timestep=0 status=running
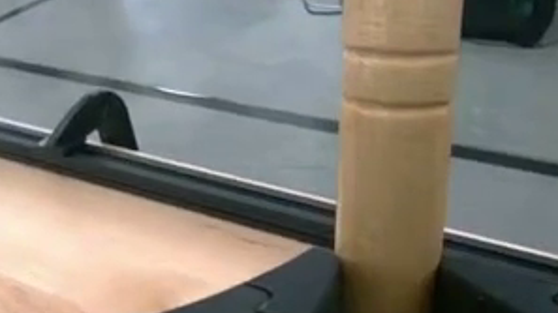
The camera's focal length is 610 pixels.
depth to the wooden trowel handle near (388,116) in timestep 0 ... 84 mm
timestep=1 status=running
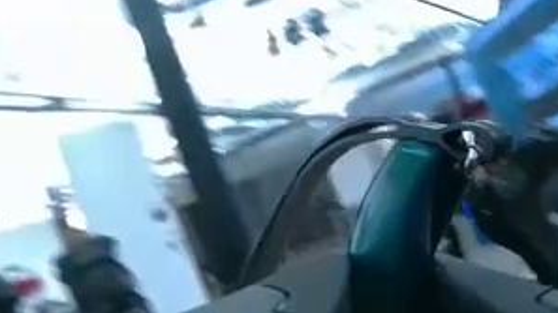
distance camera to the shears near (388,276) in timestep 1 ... 91 mm
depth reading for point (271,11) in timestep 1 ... 4082 mm
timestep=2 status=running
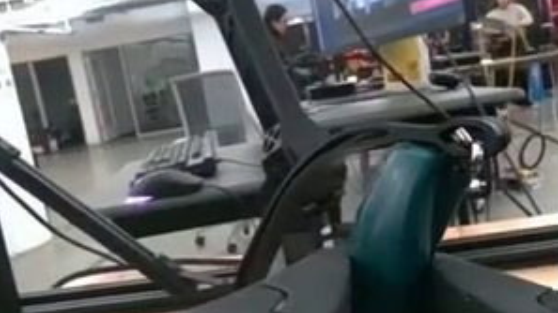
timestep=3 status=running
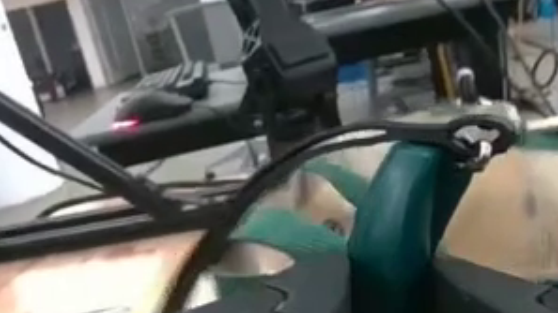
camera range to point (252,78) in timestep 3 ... 579 mm
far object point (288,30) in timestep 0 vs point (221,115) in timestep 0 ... Point (288,30) in timestep 0
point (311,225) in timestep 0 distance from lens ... 373 mm
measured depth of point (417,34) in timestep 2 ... 1007 mm
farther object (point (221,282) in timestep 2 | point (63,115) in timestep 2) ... Point (63,115) in timestep 2
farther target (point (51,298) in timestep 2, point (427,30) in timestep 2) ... Point (427,30) in timestep 2
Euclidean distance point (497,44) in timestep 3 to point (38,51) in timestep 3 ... 4099 mm
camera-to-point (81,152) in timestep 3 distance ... 624 mm
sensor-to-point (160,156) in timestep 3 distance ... 931 mm
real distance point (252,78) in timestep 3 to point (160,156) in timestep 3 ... 391 mm
